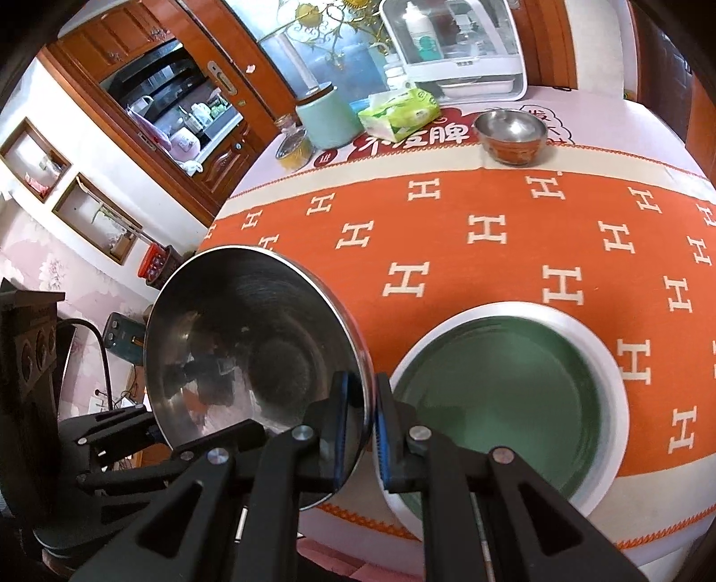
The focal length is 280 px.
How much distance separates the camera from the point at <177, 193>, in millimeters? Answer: 1052mm
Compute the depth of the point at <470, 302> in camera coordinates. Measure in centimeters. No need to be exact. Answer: 25cm
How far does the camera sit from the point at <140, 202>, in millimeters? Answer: 1141mm
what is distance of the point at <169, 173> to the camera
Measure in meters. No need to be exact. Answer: 0.96m
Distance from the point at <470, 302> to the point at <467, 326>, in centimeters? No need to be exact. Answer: 6cm
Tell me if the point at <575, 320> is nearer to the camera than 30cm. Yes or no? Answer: Yes
